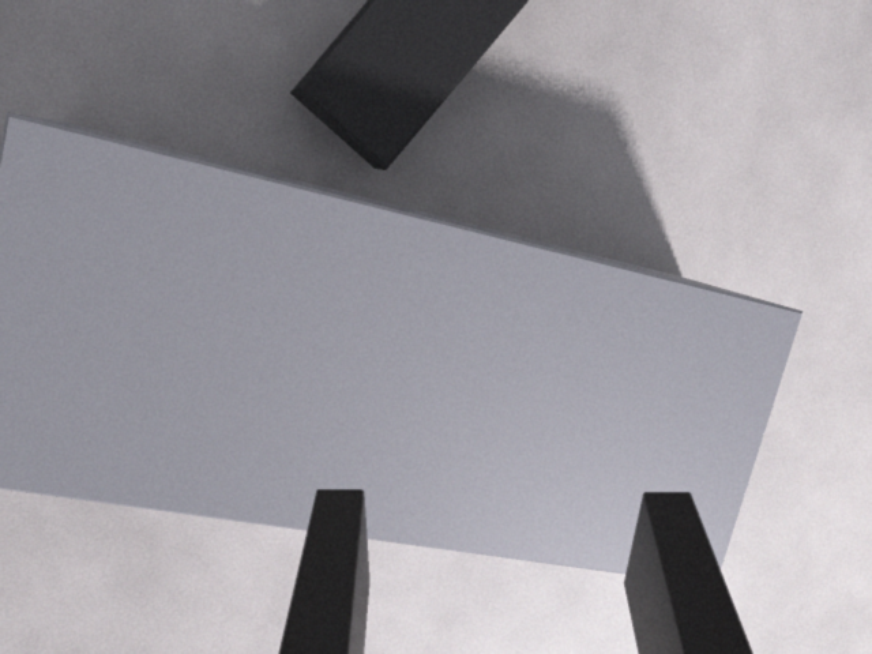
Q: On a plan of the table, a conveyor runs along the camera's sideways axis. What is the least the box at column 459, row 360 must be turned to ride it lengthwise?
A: 15°
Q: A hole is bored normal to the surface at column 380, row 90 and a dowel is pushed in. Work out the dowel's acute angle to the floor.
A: 90°
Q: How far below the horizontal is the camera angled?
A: 72°
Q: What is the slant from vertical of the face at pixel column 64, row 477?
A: 90°
